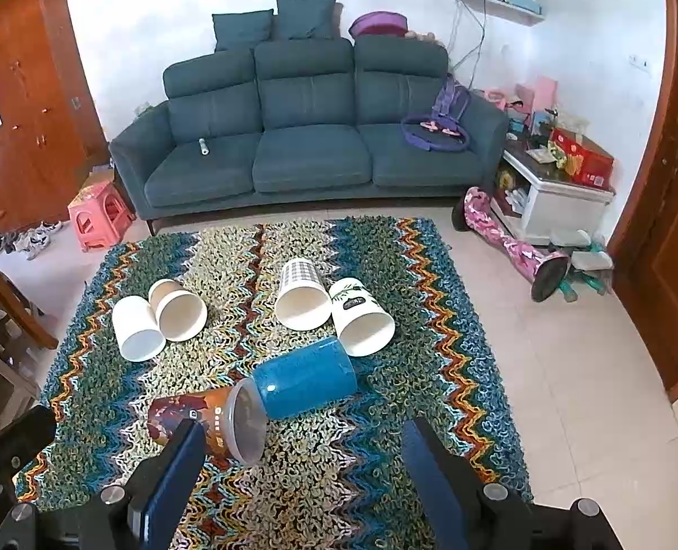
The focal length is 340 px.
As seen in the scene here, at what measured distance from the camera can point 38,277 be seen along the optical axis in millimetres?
1582

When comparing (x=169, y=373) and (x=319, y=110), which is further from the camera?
(x=319, y=110)

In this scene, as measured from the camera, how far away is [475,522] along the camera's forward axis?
6.1 centimetres

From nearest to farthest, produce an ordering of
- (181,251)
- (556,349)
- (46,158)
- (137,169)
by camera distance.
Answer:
(181,251), (556,349), (137,169), (46,158)

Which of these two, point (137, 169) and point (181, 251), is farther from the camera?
point (137, 169)

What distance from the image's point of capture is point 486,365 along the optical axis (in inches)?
15.85

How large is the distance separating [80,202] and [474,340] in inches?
80.71

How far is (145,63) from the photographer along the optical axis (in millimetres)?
1697

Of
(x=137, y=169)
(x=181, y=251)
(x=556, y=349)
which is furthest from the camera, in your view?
(x=137, y=169)

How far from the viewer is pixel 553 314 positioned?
131.2cm

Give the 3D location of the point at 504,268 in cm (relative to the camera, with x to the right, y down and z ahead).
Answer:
(78.3, -5.7, 150.9)

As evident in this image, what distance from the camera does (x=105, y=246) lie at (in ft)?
5.65

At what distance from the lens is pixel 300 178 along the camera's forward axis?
60.77 inches

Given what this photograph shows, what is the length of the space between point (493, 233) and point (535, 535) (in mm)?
1626

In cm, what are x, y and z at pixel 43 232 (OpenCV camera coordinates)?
(-216.8, -43.8, 188.1)

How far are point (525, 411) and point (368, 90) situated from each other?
177.6 cm

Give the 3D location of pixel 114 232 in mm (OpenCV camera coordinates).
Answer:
(-1282, -302, 1694)

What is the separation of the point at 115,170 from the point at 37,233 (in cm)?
90.5

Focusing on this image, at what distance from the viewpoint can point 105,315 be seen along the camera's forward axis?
1.539 ft

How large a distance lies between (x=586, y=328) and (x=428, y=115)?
1.39 meters

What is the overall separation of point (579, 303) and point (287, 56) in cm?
197.7

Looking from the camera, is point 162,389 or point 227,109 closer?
point 162,389

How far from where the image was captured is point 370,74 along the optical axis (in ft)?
5.82
